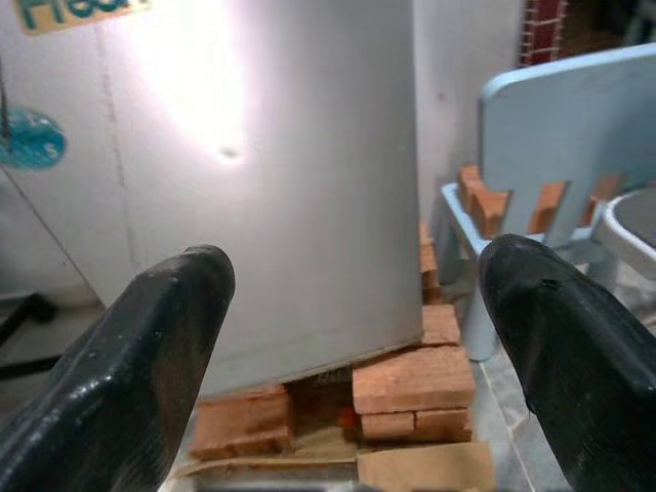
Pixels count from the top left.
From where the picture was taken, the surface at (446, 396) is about 0.746 m away.
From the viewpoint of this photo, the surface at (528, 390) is 0.081 m away.
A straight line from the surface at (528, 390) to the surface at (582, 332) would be 0.022 m long.
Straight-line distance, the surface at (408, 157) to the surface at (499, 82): 0.167 m.
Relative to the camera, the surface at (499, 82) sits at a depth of 0.534 m.
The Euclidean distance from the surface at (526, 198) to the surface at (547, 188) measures 0.038 m.
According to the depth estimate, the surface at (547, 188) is 0.674 m from the camera.
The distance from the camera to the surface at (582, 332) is 0.064 m.
